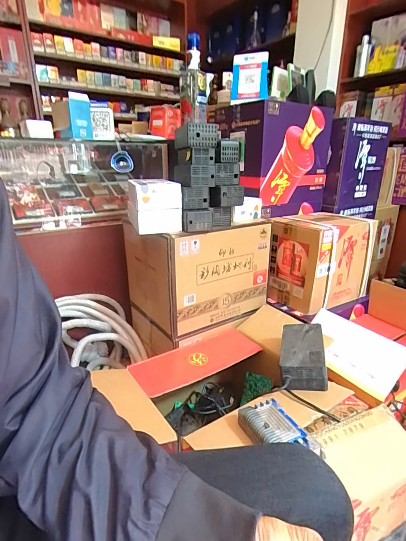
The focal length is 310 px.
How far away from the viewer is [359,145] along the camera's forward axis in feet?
3.945

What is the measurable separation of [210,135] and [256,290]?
51.8 cm

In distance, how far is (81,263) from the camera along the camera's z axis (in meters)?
1.153

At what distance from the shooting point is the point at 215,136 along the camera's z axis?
0.787m

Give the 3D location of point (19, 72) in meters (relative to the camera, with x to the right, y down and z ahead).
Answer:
(-1.038, -1.122, 1.763)

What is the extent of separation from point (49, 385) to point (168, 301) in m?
0.606

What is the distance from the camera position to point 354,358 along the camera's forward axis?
82.1 centimetres

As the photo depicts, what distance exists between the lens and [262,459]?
339mm

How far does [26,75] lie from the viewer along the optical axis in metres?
1.780

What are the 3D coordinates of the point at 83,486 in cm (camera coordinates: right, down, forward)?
(-9.7, 17.5, 25.2)

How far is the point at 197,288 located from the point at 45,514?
0.684 metres

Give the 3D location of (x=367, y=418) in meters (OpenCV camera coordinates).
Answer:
(0.329, 0.295, 0.623)

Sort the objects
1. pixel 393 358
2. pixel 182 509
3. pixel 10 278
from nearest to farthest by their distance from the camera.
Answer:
1. pixel 10 278
2. pixel 182 509
3. pixel 393 358

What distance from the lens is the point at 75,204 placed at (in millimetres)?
1093

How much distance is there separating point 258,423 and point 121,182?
3.439 ft

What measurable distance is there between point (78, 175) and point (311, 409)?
3.771 ft

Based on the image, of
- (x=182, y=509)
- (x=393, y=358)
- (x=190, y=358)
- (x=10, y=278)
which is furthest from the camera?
(x=190, y=358)

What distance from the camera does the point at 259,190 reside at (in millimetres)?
1055

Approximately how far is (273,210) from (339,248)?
0.265 meters

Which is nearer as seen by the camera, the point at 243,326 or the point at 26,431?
the point at 26,431

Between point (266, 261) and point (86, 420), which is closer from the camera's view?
point (86, 420)

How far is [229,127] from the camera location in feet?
3.505
